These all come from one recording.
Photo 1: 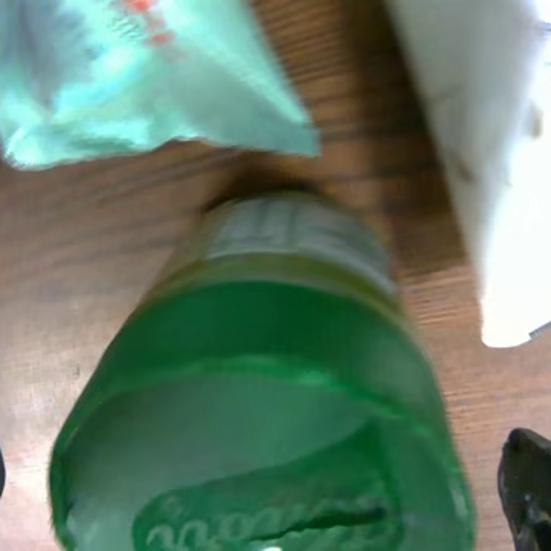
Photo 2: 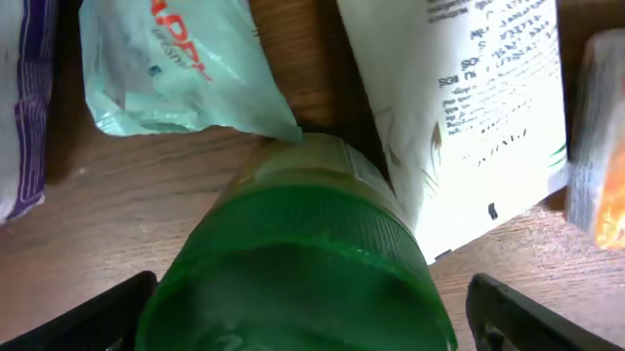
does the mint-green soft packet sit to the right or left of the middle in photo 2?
left
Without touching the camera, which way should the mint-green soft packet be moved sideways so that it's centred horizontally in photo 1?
right
